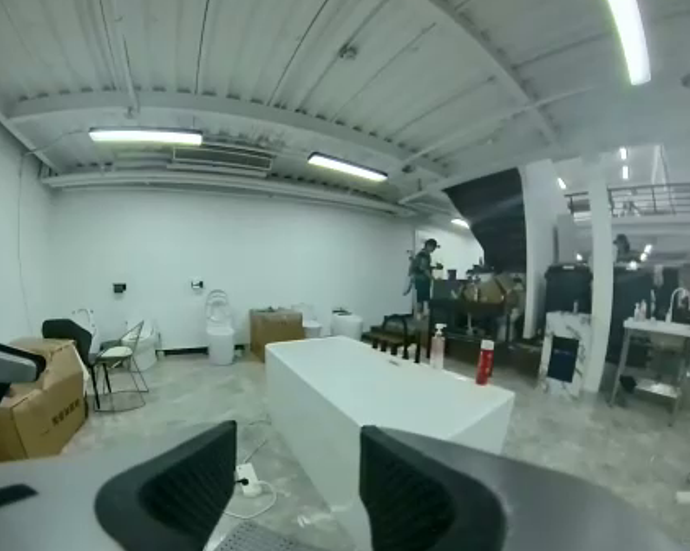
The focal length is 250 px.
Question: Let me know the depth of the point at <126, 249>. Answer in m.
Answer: 2.671 m

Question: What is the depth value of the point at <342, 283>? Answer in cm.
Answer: 461.4 cm

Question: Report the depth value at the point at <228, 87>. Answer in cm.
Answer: 191.8 cm

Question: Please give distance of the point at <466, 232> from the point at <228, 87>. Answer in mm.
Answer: 6574 mm

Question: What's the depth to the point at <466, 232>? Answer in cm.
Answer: 675.7 cm

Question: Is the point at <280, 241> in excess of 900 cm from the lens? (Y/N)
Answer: N

